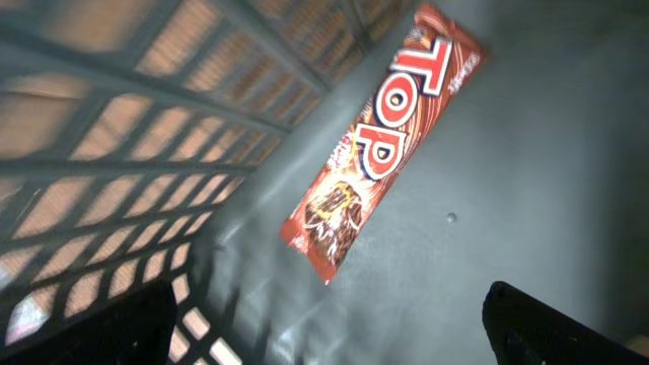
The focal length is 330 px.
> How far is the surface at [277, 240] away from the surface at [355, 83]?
about 4.9 inches
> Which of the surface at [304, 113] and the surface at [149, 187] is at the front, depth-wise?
the surface at [149, 187]
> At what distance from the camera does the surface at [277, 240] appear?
about 9.6 inches
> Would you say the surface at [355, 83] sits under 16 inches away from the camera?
yes
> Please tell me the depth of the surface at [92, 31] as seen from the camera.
about 2.9 inches
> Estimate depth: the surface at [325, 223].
about 8.6 inches
